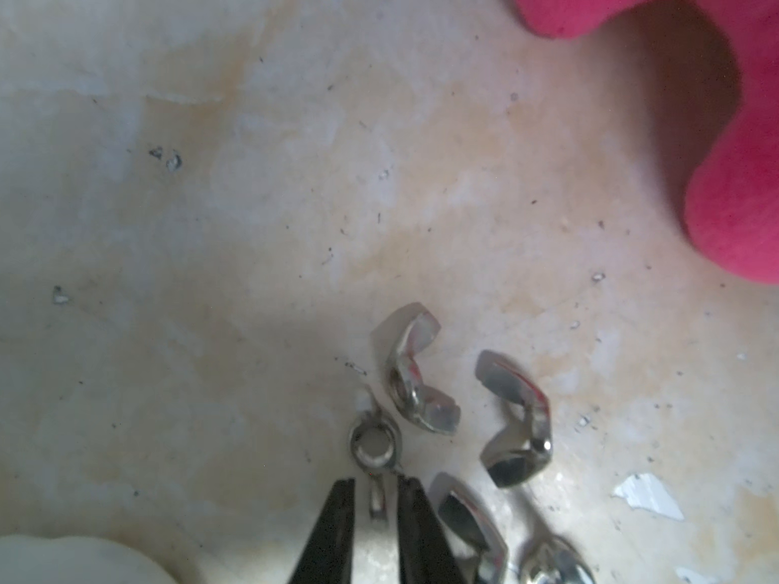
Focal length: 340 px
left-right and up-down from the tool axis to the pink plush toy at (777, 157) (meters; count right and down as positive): [+0.075, -0.082]
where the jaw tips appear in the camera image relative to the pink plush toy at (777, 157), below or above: below
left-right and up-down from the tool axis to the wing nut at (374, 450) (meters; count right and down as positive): [-0.003, -0.006]
